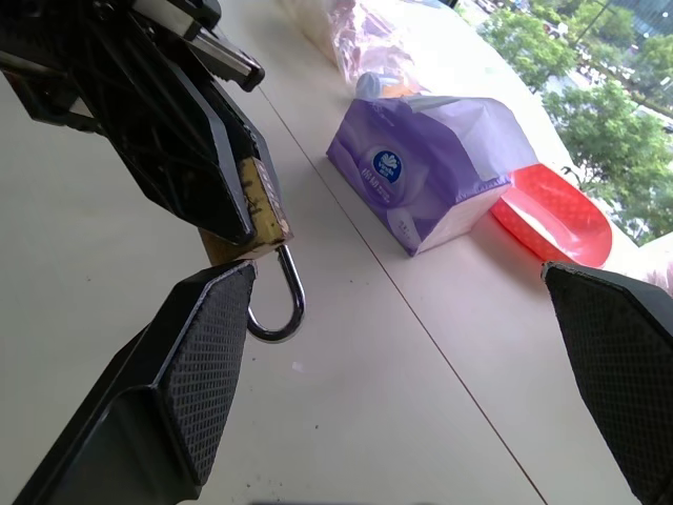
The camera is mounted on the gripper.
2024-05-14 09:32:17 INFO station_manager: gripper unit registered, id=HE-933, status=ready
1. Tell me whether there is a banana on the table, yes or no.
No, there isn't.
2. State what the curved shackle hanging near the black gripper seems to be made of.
It seems to be made of shiny metal.
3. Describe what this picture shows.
A black robotic gripper holds a small brass-coloured padlock over a pale tabletop, with a purple tissue pack, a red plastic container and clear plastic bags near a window overlooking trees.
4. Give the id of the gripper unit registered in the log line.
HE-933
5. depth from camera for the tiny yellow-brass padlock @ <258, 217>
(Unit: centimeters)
10.8 cm.
